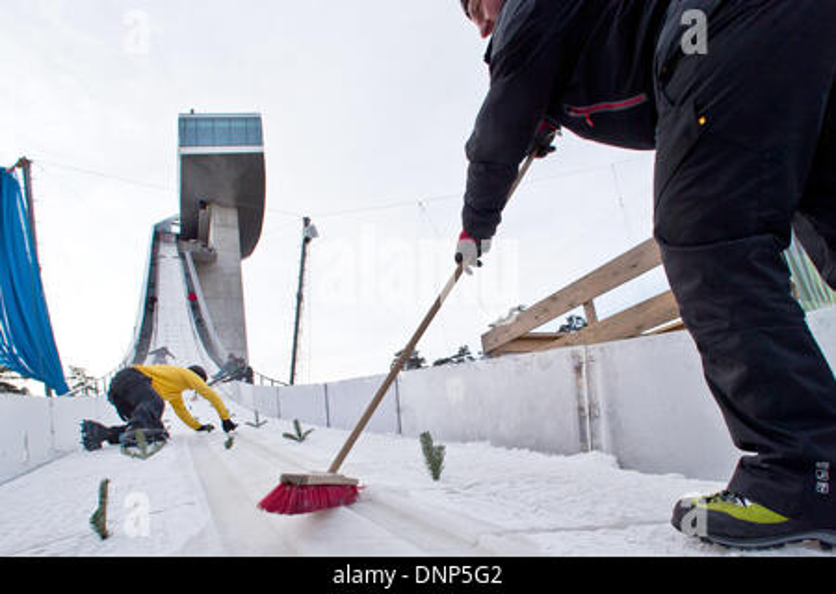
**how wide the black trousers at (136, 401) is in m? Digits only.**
0.40

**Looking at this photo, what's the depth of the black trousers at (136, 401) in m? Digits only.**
4.48

